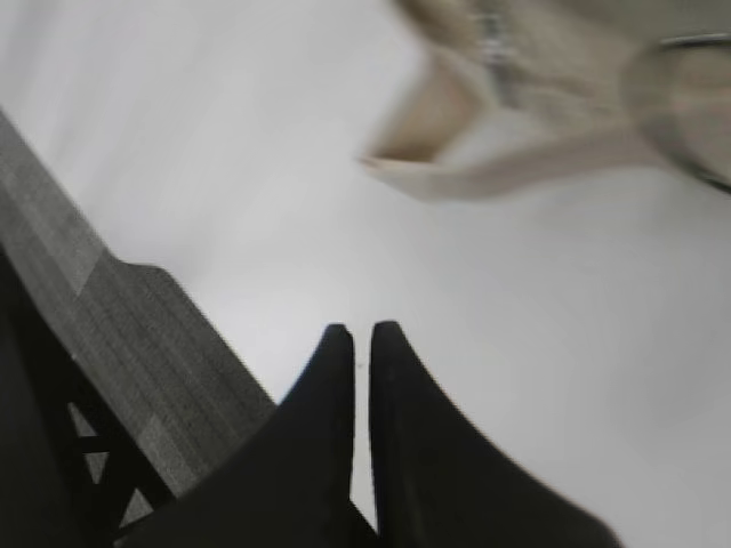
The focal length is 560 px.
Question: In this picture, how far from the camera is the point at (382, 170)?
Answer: Somewhere near 23.5 centimetres.

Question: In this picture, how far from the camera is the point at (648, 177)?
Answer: Somewhere near 17.7 centimetres.

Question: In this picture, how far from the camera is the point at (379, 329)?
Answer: Somewhere near 11.5 centimetres.

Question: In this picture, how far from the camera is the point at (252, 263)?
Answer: Somewhere near 27.3 centimetres.

